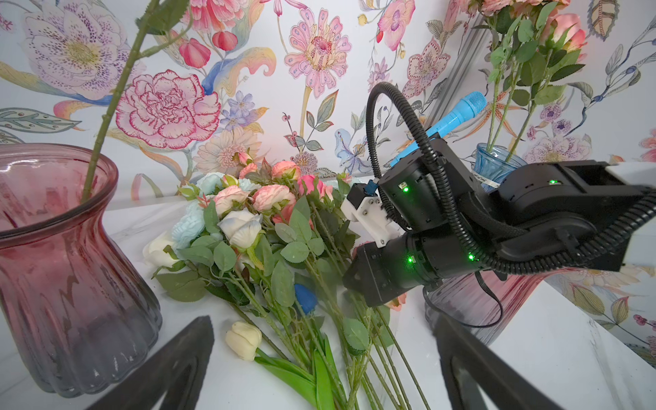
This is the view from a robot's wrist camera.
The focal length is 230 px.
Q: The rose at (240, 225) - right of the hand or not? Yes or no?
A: No
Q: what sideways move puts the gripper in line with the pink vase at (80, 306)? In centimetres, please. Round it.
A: 20 centimetres to the left
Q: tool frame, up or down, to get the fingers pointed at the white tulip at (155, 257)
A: Down
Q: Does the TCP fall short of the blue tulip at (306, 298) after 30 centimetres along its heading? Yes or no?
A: No
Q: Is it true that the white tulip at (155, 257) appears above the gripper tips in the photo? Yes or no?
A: Yes
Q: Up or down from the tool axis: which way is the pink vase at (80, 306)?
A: Down
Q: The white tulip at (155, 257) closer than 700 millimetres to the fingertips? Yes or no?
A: Yes
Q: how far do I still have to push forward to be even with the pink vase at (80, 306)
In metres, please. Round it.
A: 0.07 metres
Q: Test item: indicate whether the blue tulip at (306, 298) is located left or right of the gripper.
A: Left
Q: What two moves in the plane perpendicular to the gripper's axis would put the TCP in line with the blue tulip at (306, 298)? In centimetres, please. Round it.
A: 3 centimetres to the left, 18 centimetres down
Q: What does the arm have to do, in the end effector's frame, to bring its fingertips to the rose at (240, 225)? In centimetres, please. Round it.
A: 12 centimetres to the left, 9 centimetres down, 22 centimetres forward
